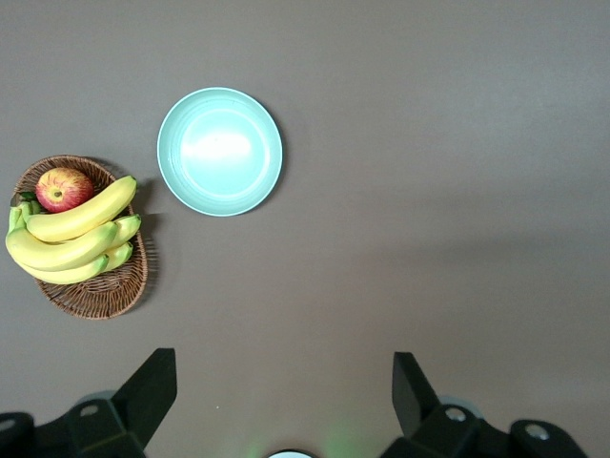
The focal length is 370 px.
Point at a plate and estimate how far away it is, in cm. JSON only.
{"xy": [219, 143], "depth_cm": 59.1}
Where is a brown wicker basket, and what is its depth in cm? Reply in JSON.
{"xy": [100, 298], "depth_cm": 64.6}
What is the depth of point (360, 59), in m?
0.566
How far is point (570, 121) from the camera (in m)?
0.572
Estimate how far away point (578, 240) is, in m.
0.608
